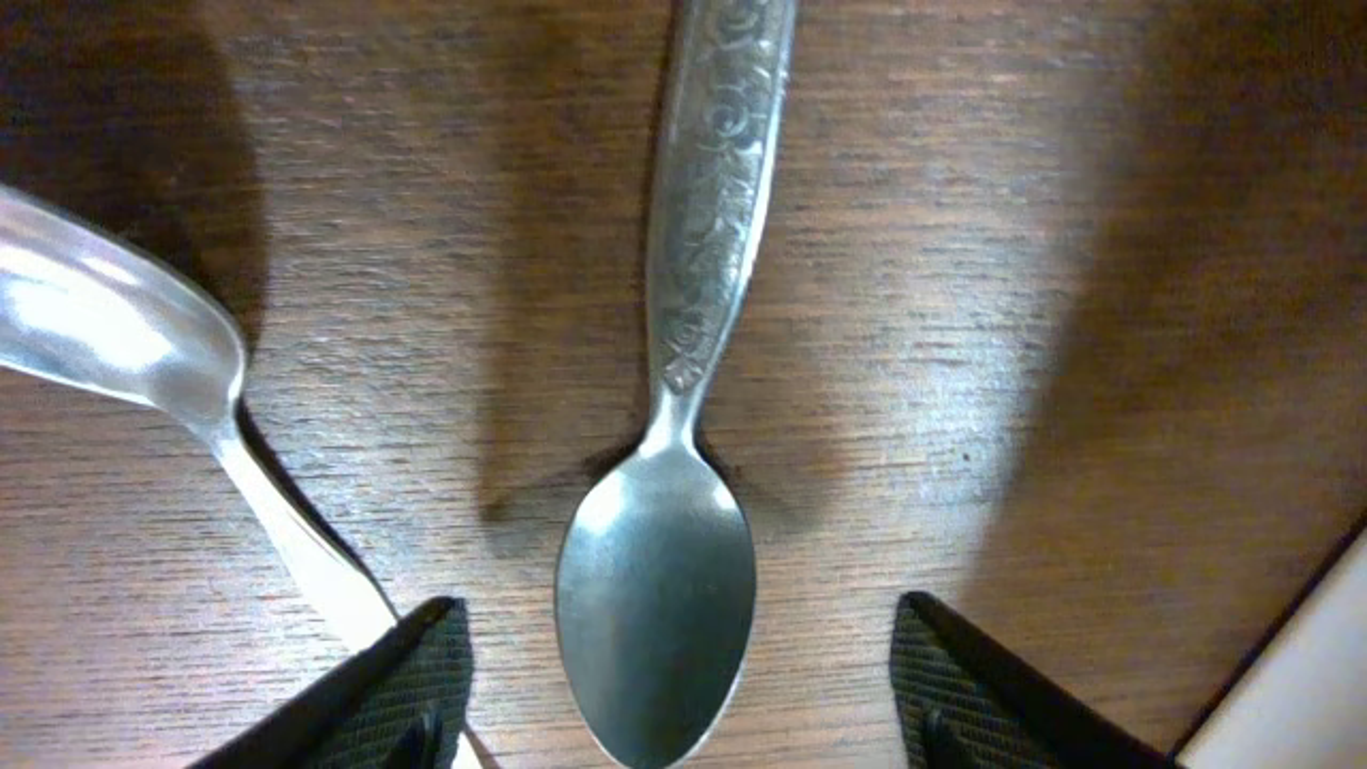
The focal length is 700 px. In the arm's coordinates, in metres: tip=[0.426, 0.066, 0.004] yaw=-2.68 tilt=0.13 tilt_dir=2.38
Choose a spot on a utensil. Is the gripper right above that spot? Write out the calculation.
Utensil: pixel (656, 556)
Spot straight below the gripper: (678, 614)
Offset right in the picture: about -0.003 m
Offset up in the picture: about 0.007 m
Picture right, in the arm's axes = (cos(yaw), sin(yaw)) = (cos(-2.68), sin(-2.68)) = (-0.895, -0.445)
Picture up, in the arm's axes = (-sin(yaw), cos(yaw)) = (0.445, -0.895)
Move = offset right * picture right + offset up * picture up = -0.003 * (-0.895, -0.445) + 0.007 * (0.445, -0.895) = (0.006, -0.005) m
Target = tip + move = (0.426, 0.066) + (0.006, -0.005) = (0.432, 0.061) m
Distance to move = sqrt(0.006^2 + (-0.005)^2) = 0.008 m
Lined up (within 0.02 m)? 0.008 < 0.02, so yes
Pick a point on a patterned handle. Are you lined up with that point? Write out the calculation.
Patterned handle: pixel (729, 77)
Spot straight below the gripper: (678, 614)
Offset right in the picture: about 0.005 m
Offset up in the picture: about 0.068 m
Picture right, in the arm's axes = (cos(yaw), sin(yaw)) = (cos(-2.68), sin(-2.68)) = (-0.895, -0.445)
Picture up, in the arm's axes = (-sin(yaw), cos(yaw)) = (0.445, -0.895)
Move = offset right * picture right + offset up * picture up = 0.005 * (-0.895, -0.445) + 0.068 * (0.445, -0.895) = (0.026, -0.063) m
Target = tip + move = (0.426, 0.066) + (0.026, -0.063) = (0.452, 0.003) m
Distance to move = sqrt(0.026^2 + (-0.063)^2) = 0.068 m
Lined up (within 0.02 m)? 0.068 >= 0.02, so no
